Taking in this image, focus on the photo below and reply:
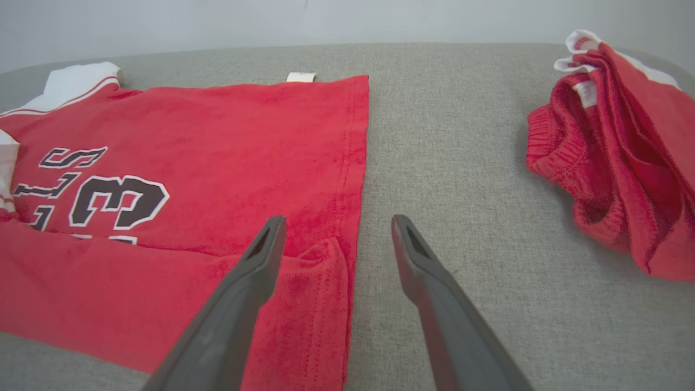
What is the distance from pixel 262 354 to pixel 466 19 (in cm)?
49.1

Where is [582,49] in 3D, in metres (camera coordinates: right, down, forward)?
(0.145, -0.103, 0.157)

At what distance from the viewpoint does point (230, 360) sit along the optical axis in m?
0.062

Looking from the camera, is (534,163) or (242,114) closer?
(534,163)

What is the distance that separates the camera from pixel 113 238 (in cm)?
17.5

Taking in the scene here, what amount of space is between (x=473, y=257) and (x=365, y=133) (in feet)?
0.381

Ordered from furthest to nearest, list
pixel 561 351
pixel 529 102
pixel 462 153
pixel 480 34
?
1. pixel 480 34
2. pixel 529 102
3. pixel 462 153
4. pixel 561 351

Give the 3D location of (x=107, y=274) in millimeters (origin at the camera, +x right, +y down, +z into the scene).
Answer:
(-147, 36, 160)

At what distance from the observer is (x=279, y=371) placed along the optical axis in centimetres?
13.2

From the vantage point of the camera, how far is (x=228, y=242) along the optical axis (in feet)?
0.561

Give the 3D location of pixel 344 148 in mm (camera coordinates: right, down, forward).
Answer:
(-2, -51, 201)

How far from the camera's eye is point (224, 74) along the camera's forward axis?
0.276 meters

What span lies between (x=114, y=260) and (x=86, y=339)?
0.046 metres

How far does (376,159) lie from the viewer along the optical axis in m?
0.200

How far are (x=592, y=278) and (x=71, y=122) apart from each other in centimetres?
42.8

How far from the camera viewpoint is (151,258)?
0.163 m

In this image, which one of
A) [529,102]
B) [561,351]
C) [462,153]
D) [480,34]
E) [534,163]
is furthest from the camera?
[480,34]

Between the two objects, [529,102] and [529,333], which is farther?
[529,102]

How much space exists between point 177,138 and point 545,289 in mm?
284

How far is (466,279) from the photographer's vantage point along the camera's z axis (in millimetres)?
155

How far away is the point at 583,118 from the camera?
0.161m

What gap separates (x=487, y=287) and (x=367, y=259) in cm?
7.0
